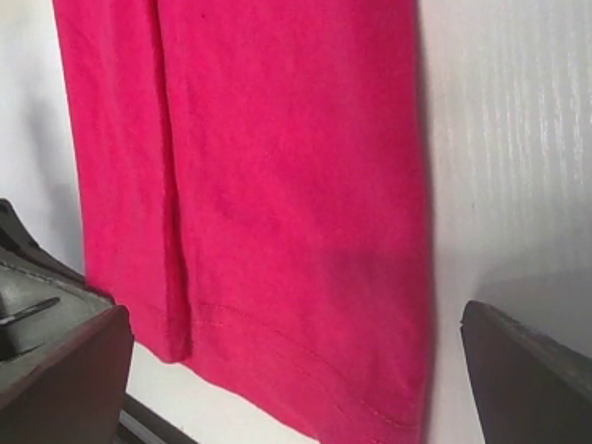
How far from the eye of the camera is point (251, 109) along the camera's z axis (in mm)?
209

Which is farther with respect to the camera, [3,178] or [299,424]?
[3,178]

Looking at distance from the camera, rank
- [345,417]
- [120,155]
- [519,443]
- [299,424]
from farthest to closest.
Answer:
[120,155] > [299,424] > [345,417] > [519,443]

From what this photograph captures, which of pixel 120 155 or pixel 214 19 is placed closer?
pixel 214 19

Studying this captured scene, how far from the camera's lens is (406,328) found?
0.17m

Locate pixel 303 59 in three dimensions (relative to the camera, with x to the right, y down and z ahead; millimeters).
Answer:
(2, -47, 183)

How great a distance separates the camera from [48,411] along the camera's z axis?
100 mm

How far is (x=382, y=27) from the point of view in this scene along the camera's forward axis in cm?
15.8

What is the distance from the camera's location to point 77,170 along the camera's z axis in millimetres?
351

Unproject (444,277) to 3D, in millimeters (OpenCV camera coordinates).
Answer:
(38, 14, 159)

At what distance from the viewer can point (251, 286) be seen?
0.746 ft

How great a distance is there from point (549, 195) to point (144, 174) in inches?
7.69

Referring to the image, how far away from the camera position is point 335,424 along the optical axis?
189 millimetres

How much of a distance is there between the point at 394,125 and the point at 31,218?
0.40 meters

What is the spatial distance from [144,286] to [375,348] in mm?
157

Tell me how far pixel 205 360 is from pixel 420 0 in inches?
6.89

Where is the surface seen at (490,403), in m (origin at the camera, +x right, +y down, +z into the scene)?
(0.041, 0.038, 0.129)

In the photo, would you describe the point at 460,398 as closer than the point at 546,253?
No

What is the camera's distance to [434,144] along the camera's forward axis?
0.510 ft

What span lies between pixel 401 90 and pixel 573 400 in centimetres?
9.2

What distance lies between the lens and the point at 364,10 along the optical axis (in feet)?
0.52

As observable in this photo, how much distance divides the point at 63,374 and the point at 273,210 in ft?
0.37

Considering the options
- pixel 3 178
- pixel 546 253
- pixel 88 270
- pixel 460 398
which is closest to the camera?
pixel 546 253
